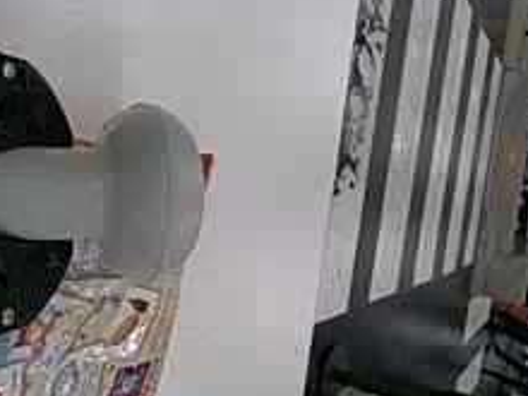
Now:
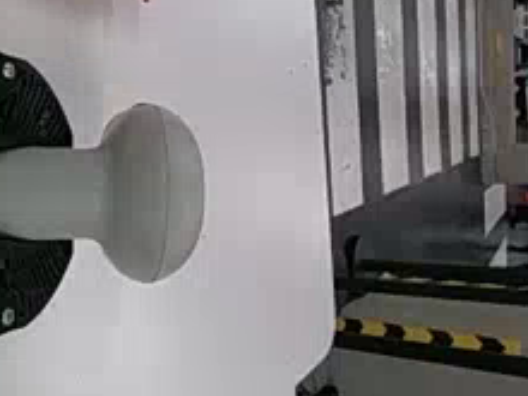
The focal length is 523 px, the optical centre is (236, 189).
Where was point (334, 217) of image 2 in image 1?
[317, 324]
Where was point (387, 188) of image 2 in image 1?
[374, 296]
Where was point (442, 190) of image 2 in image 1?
[428, 298]
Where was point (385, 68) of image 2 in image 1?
[394, 180]
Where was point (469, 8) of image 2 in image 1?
[489, 122]
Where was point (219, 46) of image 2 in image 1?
[215, 372]
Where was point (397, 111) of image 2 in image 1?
[398, 220]
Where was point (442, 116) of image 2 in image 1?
[442, 225]
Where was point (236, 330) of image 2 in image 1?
out of view
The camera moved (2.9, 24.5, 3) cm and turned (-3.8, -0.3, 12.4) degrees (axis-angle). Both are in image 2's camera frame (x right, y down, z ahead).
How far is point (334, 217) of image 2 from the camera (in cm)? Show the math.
Same point in image 1: (317, 324)
Lens distortion: small
With the camera's turn undone = (317, 324) rotated by (3.8, 0.3, -12.4) degrees = (342, 268)
Shift in y = 268 - 217 = 51 px
Pixels from centre = 268 - 189 = 79 px
Depth = (focal length * move down - pixels from centre * move ahead) / shift = (523 * 24.5 - 79 * 3) / 51 = (12813.5 - 237) / 51 = 12576.5 / 51 = 246.6 cm
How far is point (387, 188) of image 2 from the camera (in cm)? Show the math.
Same point in image 1: (374, 296)
Lens distortion: small
With the camera's turn undone = (374, 296) rotated by (3.8, 0.3, -12.4) degrees = (392, 229)
Shift in y = 229 - 188 = 41 px
Pixels from centre = 229 - 189 = 40 px
Depth = (focal length * move down - pixels from centre * move ahead) / shift = (523 * 24.5 - 40 * 3) / 41 = (12813.5 - 120) / 41 = 12693.5 / 41 = 309.6 cm
